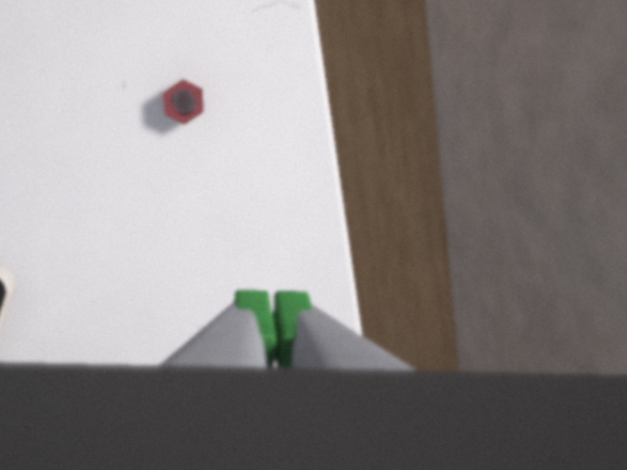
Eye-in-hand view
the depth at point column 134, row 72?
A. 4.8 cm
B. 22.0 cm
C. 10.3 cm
B
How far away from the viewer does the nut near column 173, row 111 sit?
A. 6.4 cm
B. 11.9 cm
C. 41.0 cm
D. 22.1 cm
D
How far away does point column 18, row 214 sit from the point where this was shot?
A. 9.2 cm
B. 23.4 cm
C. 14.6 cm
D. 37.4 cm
B
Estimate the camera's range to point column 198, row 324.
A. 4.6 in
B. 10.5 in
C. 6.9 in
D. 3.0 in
B
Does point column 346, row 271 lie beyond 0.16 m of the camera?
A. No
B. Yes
B
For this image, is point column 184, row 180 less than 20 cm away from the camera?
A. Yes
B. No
B
